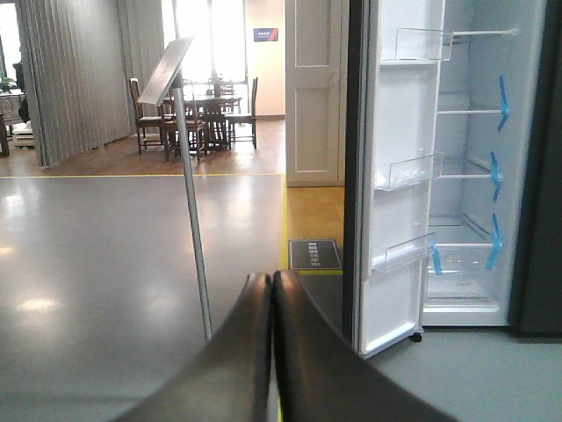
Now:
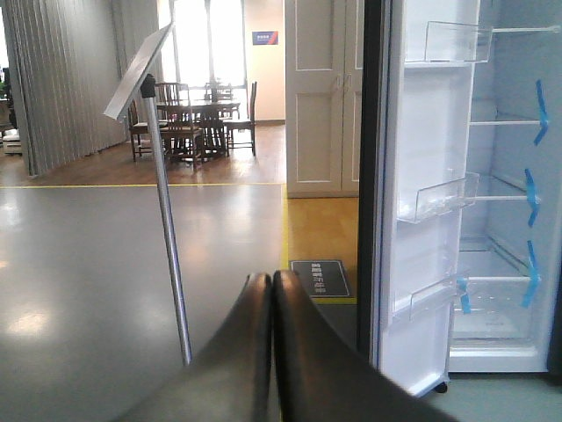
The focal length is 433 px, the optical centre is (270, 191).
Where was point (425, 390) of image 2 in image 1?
[402, 336]
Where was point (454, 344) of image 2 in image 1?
[428, 301]
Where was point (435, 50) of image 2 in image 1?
[404, 50]
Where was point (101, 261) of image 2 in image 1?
[116, 241]
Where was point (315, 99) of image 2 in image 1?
[313, 94]
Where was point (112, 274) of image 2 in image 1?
[128, 252]
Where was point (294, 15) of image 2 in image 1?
[293, 15]
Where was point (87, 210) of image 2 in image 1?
[99, 198]
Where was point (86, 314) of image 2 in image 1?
[107, 284]
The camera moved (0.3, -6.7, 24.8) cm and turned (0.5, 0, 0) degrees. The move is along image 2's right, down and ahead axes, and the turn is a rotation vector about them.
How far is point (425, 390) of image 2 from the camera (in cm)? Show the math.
In image 1: (402, 336)
Lens distortion: small
Without the rotation = (402, 336) rotated by (-0.5, 0, 0) degrees = (402, 340)
Shift in y = 340 - 390 = -50 px
Pixels from centre = 340 - 191 = 149 px
Depth = (focal length · move down - pixels from centre · move ahead) / shift = (433 · (-6.7) - 149 · 24.8) / (-50) = (-2901.1 - 3695.2) / (-50) = -6596.3 / (-50) = 131.9 cm
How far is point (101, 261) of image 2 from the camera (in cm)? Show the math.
In image 1: (116, 241)
Lens distortion: small
Without the rotation = (116, 241) rotated by (-0.5, 0, 0) degrees = (116, 245)
Shift in y = 245 - 261 = -16 px
Pixels from centre = 245 - 191 = 54 px
Depth = (focal length · move down - pixels from centre · move ahead) / shift = (433 · (-6.7) - 54 · 24.8) / (-16) = (-2901.1 - 1339.2) / (-16) = -4240.3 / (-16) = 265.0 cm
